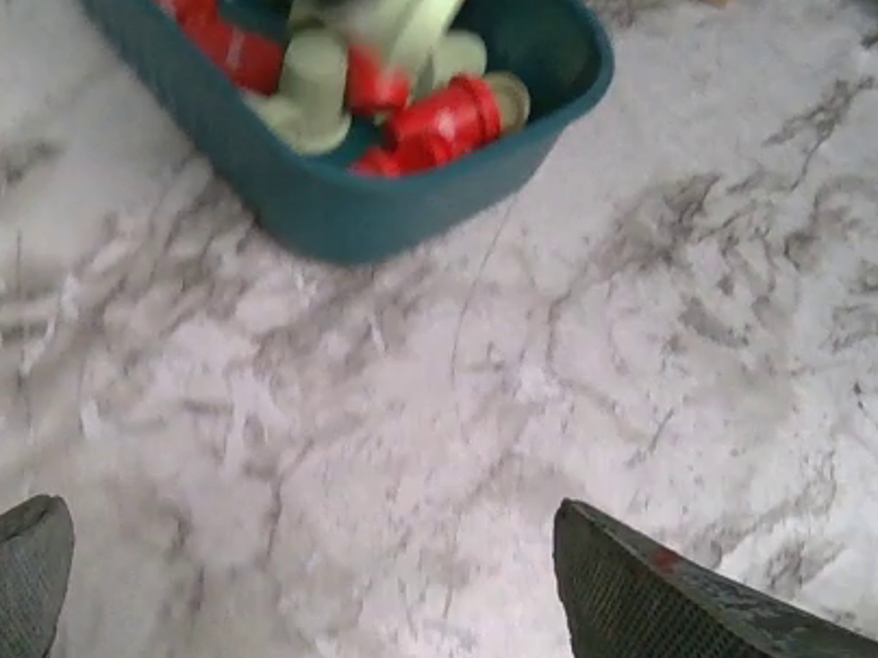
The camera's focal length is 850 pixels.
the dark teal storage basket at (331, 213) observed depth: 30.8 cm
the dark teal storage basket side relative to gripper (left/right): Right
